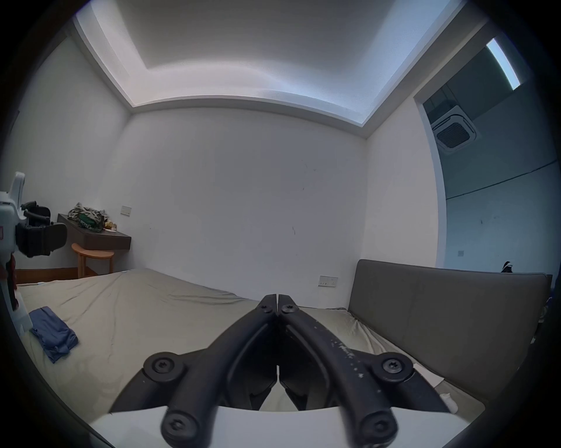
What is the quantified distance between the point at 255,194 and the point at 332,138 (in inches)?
40.47

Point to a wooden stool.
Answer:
(92,254)

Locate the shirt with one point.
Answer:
[54,334]

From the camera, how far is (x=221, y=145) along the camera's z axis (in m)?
1.437

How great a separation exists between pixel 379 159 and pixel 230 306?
71.54 inches

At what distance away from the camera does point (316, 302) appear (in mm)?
1363

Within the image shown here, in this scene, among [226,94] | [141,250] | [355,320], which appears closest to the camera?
[355,320]

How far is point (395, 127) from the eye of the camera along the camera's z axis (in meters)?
1.092

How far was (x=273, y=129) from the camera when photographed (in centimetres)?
151.0

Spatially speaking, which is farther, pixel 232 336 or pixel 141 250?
pixel 141 250

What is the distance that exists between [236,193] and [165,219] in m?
0.732

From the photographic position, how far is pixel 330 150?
154.2 cm

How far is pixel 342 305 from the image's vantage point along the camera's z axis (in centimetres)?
137.8

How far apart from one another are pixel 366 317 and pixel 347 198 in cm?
107.3

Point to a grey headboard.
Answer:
(440, 309)

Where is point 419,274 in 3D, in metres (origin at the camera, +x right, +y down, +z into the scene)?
(0.750, 0.274, 0.668)

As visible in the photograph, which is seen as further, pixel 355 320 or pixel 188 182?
pixel 188 182

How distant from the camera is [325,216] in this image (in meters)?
1.456

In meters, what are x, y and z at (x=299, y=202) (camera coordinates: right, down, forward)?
(0.163, -0.194, 1.448)

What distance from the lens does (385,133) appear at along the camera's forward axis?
124.3 centimetres
